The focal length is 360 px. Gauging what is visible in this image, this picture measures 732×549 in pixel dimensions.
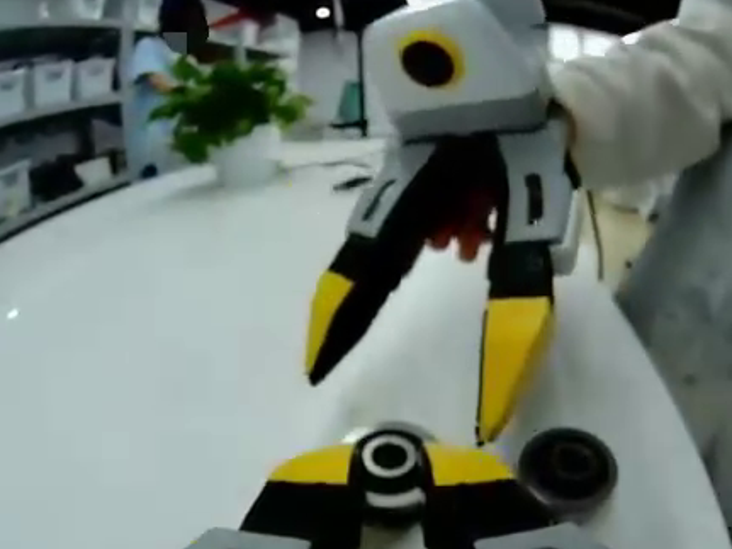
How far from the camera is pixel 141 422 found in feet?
0.499

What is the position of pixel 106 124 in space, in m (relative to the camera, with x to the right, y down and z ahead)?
(-2.062, -1.173, 2.129)

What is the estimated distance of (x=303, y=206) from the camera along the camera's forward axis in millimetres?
535

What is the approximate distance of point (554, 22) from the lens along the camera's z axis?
3691 mm

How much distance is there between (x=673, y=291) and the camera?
0.208m

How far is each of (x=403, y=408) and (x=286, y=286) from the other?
0.159m

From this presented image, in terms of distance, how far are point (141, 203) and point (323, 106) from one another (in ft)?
15.262

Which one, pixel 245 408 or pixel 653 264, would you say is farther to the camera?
pixel 653 264

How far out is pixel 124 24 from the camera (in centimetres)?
154.9

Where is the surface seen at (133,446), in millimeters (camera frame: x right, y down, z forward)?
(-116, 84, 136)

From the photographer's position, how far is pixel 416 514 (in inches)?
4.21

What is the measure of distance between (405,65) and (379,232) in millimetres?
76

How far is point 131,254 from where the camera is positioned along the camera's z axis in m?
0.391

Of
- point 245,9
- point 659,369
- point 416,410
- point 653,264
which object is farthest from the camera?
point 245,9

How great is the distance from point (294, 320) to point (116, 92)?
239.8cm

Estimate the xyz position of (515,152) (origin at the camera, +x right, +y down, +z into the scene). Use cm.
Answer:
(6.4, -5.3, 14.1)

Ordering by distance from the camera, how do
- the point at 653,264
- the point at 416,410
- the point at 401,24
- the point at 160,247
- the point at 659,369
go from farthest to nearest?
1. the point at 160,247
2. the point at 653,264
3. the point at 659,369
4. the point at 416,410
5. the point at 401,24

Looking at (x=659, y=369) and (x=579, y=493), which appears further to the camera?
(x=659, y=369)

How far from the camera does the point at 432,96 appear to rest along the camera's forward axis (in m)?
0.140

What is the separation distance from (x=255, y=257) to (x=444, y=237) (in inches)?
8.66

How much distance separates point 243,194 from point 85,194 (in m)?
1.852

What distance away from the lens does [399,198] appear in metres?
0.170

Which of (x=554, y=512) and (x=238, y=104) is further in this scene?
(x=238, y=104)
